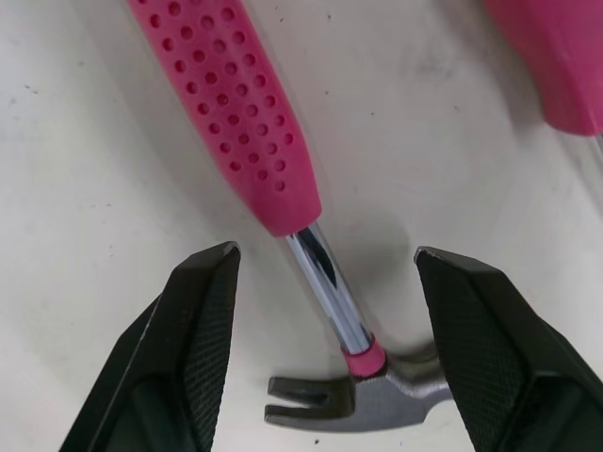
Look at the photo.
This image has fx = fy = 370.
* **the point at (x=76, y=33) camera range (cm):** 8
* **the point at (x=236, y=275) camera range (cm):** 10
* **the point at (x=182, y=49) camera range (cm):** 8
* **the point at (x=51, y=308) camera range (cm):** 12
